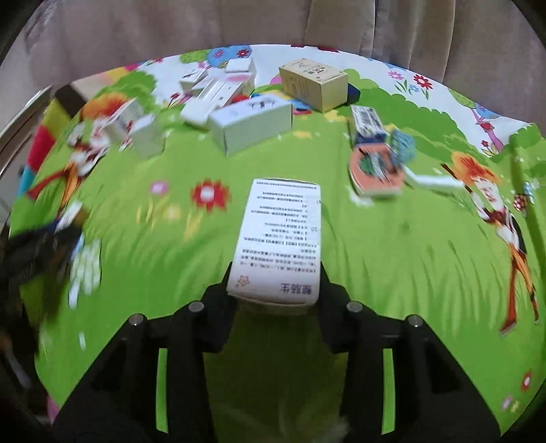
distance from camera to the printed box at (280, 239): 9.8 cm.
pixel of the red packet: No red packet visible.
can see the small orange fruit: 0.
